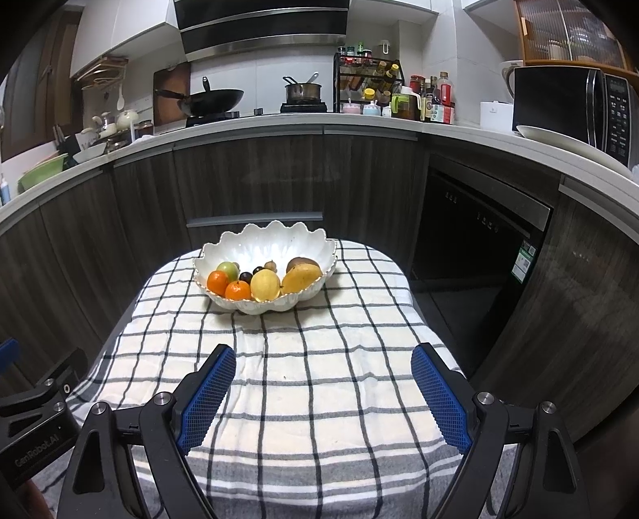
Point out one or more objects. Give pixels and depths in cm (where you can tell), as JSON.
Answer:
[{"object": "lemon", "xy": [264, 283], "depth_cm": 41.9}, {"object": "microwave", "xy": [572, 104]}]

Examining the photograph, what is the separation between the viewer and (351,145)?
2.803 ft

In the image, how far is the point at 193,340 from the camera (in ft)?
1.202

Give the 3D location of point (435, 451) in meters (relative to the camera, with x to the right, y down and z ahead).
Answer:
(0.135, 0.219, 0.205)

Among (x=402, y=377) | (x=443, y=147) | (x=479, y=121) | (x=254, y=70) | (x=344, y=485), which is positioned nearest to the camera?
(x=344, y=485)

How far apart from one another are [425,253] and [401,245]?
0.144 meters

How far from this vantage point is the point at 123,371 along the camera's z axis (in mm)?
288

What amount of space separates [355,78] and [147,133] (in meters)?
1.215

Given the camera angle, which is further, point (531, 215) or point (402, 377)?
point (531, 215)

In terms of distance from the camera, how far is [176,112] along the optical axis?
115.6 centimetres

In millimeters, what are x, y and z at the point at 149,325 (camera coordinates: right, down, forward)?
(-321, 119, 386)

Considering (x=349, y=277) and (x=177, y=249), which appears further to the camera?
(x=177, y=249)

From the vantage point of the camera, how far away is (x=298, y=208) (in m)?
0.980

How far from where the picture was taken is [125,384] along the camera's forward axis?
0.880 feet

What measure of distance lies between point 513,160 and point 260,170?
32.20 inches

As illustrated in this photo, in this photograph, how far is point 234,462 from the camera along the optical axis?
202mm

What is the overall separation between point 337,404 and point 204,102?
1193mm

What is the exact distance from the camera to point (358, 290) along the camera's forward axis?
1.596ft
